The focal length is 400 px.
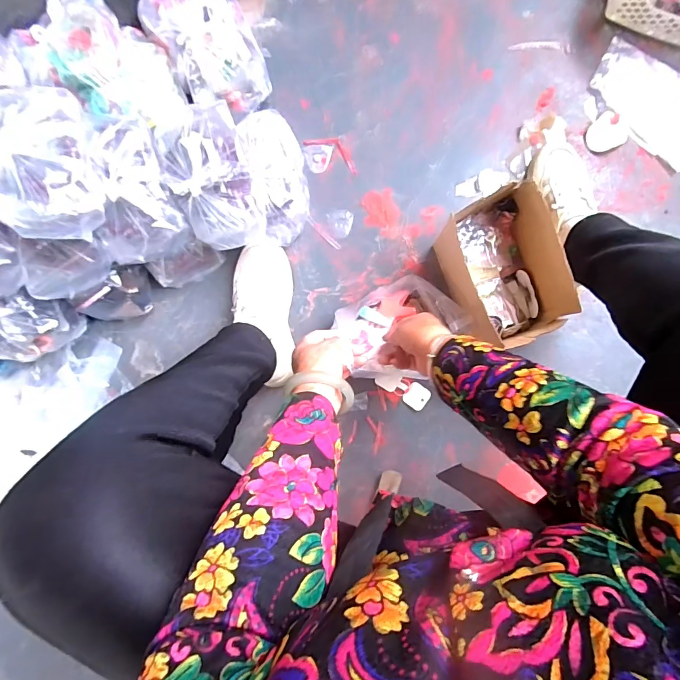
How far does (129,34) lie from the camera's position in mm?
651

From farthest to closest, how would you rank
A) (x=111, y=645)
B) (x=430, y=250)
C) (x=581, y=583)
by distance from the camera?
(x=430, y=250)
(x=111, y=645)
(x=581, y=583)

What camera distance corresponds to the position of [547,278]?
0.535m

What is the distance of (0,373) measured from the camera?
0.757 metres

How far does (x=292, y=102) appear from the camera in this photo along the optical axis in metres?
0.703

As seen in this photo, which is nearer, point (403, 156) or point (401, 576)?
point (401, 576)

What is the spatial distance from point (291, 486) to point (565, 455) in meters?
0.215

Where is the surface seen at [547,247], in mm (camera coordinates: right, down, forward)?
(278, -122, 512)

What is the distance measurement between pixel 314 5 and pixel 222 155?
14.47 inches

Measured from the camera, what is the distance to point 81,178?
528 mm

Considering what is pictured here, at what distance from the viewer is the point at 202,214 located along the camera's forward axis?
0.593m

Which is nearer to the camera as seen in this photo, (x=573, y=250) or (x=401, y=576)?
(x=401, y=576)

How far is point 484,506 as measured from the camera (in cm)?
30.3

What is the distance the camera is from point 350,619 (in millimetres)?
199

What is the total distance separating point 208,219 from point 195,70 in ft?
0.750

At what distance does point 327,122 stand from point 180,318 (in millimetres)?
418

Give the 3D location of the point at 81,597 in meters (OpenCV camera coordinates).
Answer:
(-0.170, 0.174, 0.286)

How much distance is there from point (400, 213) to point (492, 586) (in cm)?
60.7

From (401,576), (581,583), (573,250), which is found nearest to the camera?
(581,583)

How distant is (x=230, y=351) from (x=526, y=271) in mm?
442

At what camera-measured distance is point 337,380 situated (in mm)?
440

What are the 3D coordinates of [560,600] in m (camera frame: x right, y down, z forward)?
(0.100, 0.118, 0.165)

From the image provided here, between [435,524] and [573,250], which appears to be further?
[573,250]
